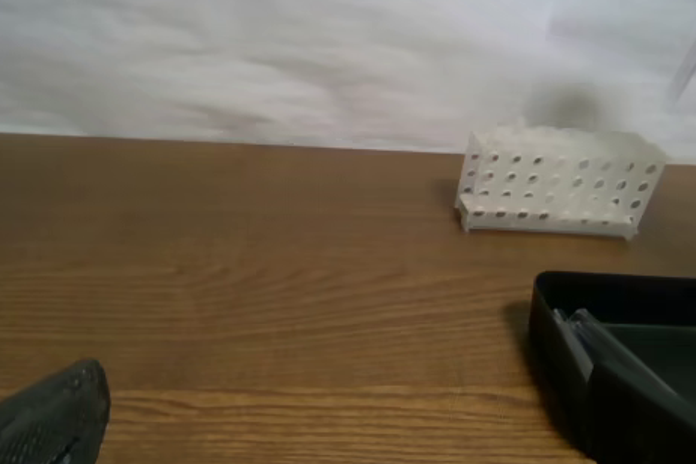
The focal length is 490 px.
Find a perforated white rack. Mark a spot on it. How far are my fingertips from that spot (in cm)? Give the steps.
Where the fingertips would meet: pixel (343, 391), depth ≈ 9.6 cm
Perforated white rack: pixel (555, 180), depth ≈ 46.8 cm
Ahead = object depth - fingertip depth = 46.8 - 9.6 = 37.2 cm
Right of the fingertips ≈ 20.5 cm
Down from the fingertips ≈ -6.5 cm
Distance = √(ahead² + right² + down²) = √(37.2² + 20.5² + (-6.5)²) = 43.0 cm
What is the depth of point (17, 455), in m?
0.07
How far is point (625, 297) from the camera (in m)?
0.37
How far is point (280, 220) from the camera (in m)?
0.48
